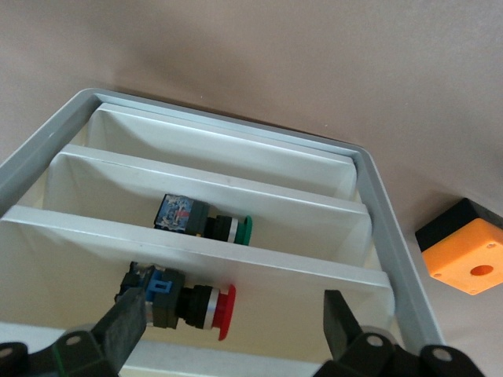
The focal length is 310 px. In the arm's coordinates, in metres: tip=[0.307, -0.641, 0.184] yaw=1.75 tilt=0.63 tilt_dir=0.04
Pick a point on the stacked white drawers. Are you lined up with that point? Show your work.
Stacked white drawers: pixel (299, 235)
Going straight down, the gripper lands at: (252, 184)
Gap right in the image ≈ 0.041 m
Gap up in the image ≈ -0.055 m
Image right, in the arm's axes = (cos(yaw), sin(yaw)) = (cos(1.75), sin(1.75)) = (-0.178, 0.984)
Image up, in the arm's axes = (-sin(yaw), cos(yaw)) = (-0.984, -0.178)
Move = gap right × image right + gap up × image up = 0.041 × (-0.178, 0.984) + (-0.055) × (-0.984, -0.178) = (0.047, 0.050) m
Target = tip + move = (0.307, -0.641) + (0.047, 0.050) = (0.354, -0.591) m
Distance to move = √(0.047² + 0.050²) = 0.069 m
Lined up (within 0.02 m)? 0.069 ≥ 0.02, so no
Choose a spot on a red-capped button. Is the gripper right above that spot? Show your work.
Red-capped button: pixel (189, 302)
Going straight down, the gripper lands at: (252, 184)
Gap right in the image ≈ -0.038 m
Gap up in the image ≈ -0.040 m
Image right, in the arm's axes = (cos(yaw), sin(yaw)) = (cos(1.75), sin(1.75)) = (-0.178, 0.984)
Image up, in the arm's axes = (-sin(yaw), cos(yaw)) = (-0.984, -0.178)
Move = gap right × image right + gap up × image up = -0.038 × (-0.178, 0.984) + (-0.040) × (-0.984, -0.178) = (0.046, -0.030) m
Target = tip + move = (0.307, -0.641) + (0.046, -0.030) = (0.353, -0.671) m
Distance to move = √(0.046² + (-0.030)²) = 0.055 m
Lined up (within 0.02 m)? 0.055 ≥ 0.02, so no
